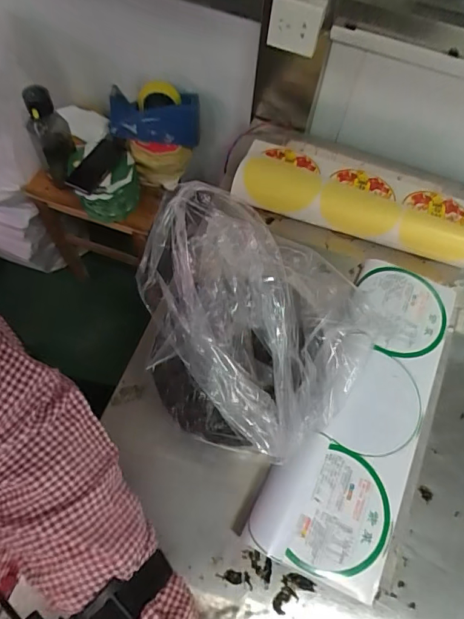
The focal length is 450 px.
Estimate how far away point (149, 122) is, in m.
1.020
